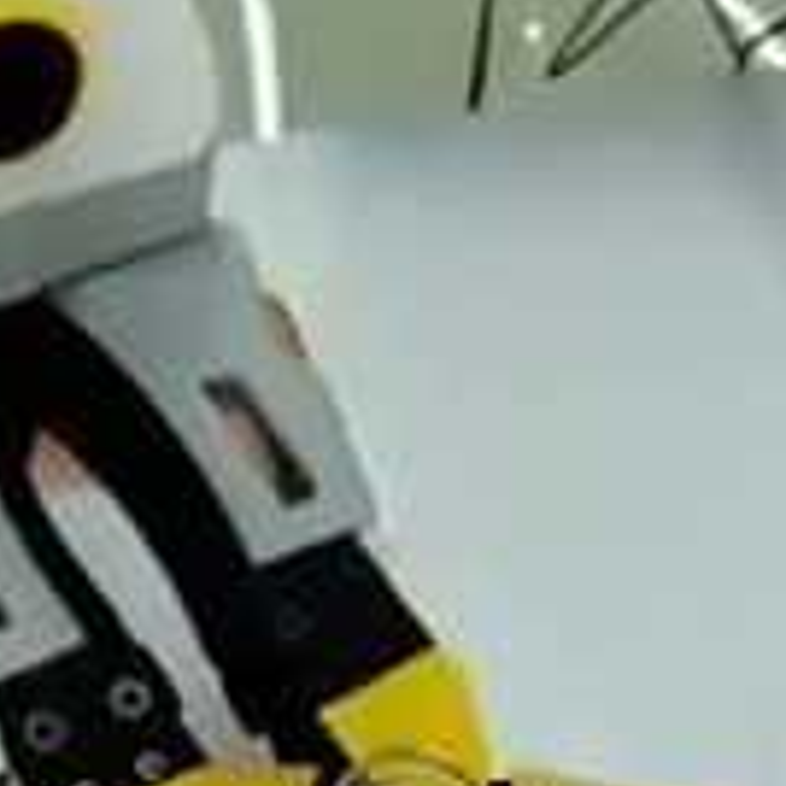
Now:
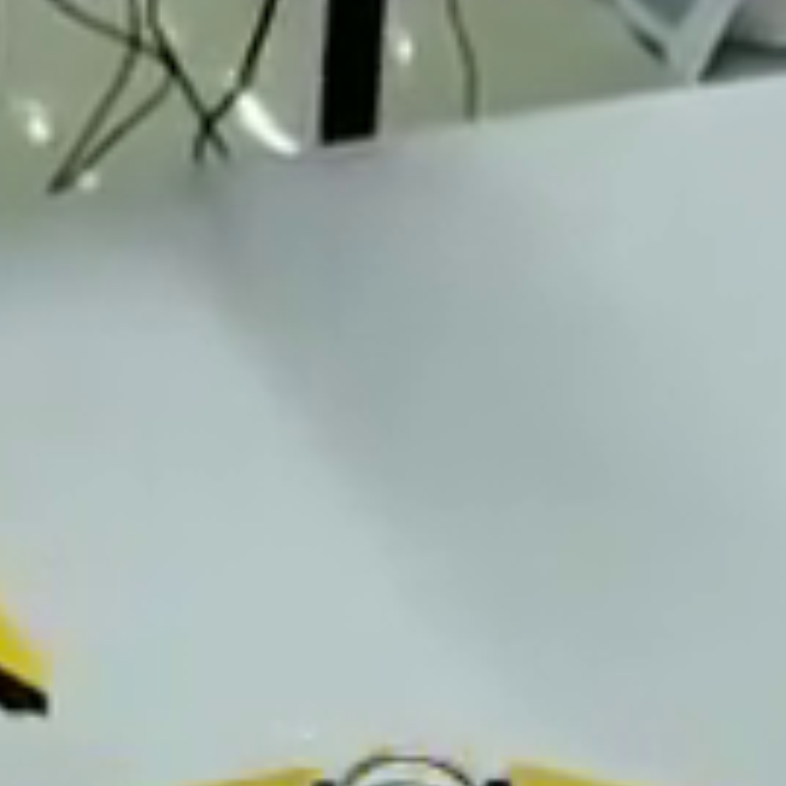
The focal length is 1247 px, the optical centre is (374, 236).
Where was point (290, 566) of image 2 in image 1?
out of view
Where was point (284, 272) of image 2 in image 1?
out of view
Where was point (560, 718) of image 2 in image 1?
out of view
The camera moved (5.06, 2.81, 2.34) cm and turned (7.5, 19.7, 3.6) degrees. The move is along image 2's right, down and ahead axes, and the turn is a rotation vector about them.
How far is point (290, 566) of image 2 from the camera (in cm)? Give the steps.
Match in image 1: out of view, so can't triangulate
Depth ≈ 35.4 cm
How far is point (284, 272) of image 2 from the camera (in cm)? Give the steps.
Match in image 1: out of view, so can't triangulate
Depth ≈ 51.2 cm
